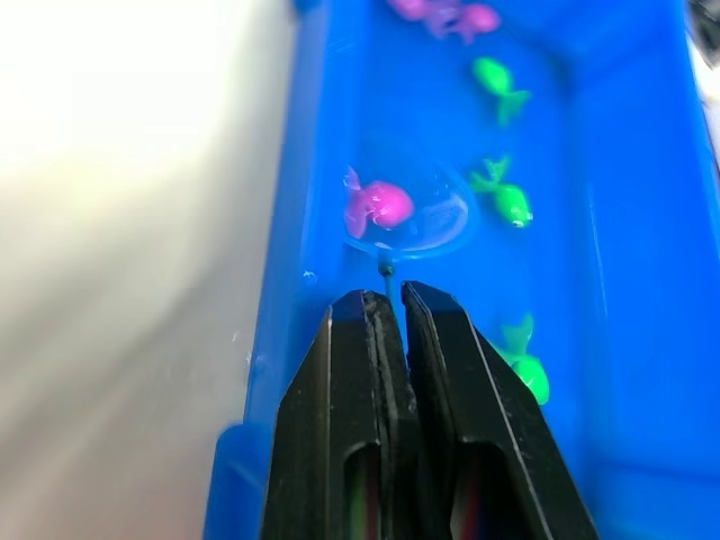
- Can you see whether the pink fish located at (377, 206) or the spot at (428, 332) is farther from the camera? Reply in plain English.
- The pink fish located at (377, 206) is further.
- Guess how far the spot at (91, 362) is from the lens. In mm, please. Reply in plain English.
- Approximately 125 millimetres.
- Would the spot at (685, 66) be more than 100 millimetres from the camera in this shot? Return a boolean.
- True
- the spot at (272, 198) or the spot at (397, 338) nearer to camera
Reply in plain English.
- The closer one is the spot at (397, 338).
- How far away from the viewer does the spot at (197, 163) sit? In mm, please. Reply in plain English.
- I'd say 156 millimetres.
